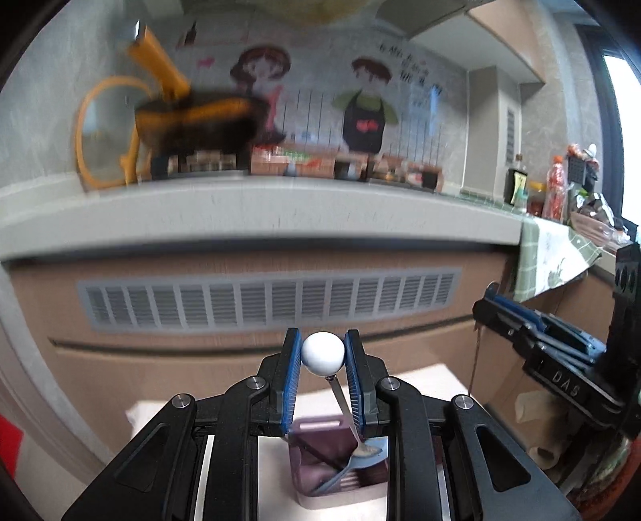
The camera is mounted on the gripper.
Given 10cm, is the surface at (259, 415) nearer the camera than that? yes
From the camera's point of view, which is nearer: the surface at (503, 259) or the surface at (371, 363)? the surface at (371, 363)
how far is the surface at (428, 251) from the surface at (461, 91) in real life 105.3cm
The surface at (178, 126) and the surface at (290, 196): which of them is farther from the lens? the surface at (178, 126)
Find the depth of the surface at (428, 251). 33.9cm
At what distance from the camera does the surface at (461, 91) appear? 78.2cm
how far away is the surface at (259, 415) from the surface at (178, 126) 44.0cm
